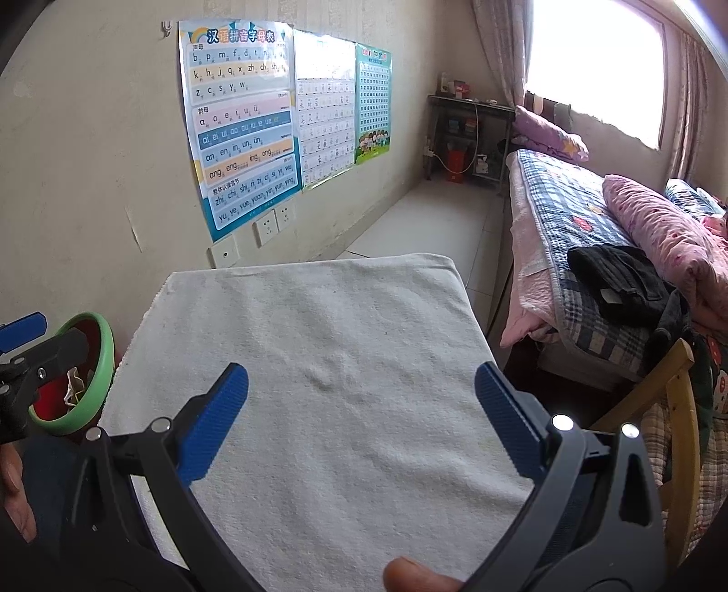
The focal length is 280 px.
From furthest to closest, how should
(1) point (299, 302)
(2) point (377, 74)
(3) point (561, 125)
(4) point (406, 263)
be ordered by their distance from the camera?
(3) point (561, 125)
(2) point (377, 74)
(4) point (406, 263)
(1) point (299, 302)

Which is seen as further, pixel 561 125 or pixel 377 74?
pixel 561 125

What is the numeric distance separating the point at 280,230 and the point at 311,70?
570 millimetres

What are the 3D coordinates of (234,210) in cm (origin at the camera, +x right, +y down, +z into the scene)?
(-35.2, -20.7, 69.2)

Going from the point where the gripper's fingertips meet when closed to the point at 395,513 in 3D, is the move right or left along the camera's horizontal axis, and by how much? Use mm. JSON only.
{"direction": "right", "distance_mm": 29}

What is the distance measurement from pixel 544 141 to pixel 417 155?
0.979m

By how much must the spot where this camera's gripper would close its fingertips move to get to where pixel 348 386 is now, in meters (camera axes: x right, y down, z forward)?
(-0.017, 0.079, 0.176)

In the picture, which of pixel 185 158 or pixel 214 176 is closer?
pixel 185 158

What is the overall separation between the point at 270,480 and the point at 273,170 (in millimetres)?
798

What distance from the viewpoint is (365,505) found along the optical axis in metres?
0.201

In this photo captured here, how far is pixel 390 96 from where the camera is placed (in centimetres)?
125.8

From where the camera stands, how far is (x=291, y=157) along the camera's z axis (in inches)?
32.40

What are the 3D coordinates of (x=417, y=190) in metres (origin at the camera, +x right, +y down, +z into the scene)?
(0.405, -0.707, 1.973)

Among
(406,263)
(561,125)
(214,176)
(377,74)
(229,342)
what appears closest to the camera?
(229,342)

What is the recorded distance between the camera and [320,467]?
0.756ft

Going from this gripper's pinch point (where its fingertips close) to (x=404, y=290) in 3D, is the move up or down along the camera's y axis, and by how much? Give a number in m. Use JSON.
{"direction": "up", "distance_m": 0.029}

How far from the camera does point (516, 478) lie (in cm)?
20.5

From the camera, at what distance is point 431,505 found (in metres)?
0.197

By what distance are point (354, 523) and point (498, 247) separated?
146.6cm

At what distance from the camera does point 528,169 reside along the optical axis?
3.550 ft

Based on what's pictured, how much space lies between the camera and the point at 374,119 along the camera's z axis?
120.4 centimetres

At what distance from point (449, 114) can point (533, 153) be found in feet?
3.044

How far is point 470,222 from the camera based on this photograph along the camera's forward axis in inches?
63.27

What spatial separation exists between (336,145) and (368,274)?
2.562 ft

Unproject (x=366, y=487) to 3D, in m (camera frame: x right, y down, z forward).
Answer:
(0.004, 0.192, 0.215)

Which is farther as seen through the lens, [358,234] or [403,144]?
[403,144]

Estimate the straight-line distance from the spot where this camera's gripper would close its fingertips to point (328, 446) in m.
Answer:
0.178
